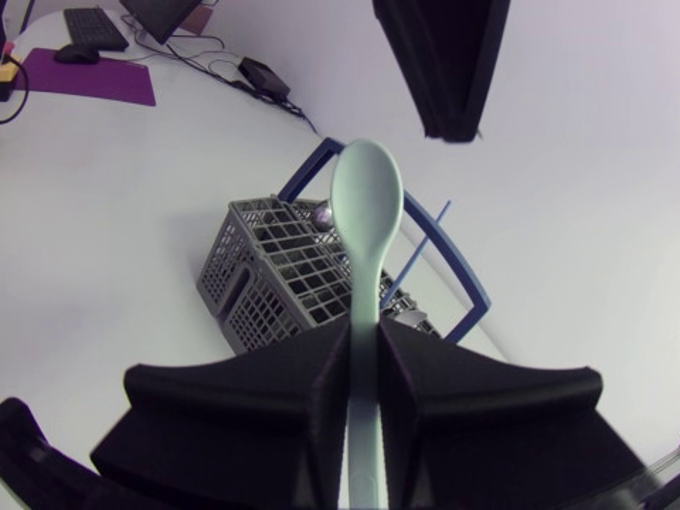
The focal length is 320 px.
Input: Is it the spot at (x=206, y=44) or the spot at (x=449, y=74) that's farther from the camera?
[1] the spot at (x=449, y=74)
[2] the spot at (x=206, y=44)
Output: 2
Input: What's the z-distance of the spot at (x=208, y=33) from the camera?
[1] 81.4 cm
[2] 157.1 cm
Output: 2
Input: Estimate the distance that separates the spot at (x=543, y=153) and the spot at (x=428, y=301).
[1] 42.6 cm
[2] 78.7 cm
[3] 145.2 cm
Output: 1
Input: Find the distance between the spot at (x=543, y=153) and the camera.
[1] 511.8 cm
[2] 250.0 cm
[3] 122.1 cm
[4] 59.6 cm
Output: 4
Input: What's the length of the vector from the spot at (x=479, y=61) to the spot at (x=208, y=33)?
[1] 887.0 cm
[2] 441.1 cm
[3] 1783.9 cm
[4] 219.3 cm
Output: 4
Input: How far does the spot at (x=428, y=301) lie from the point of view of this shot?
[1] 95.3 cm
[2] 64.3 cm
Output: 2
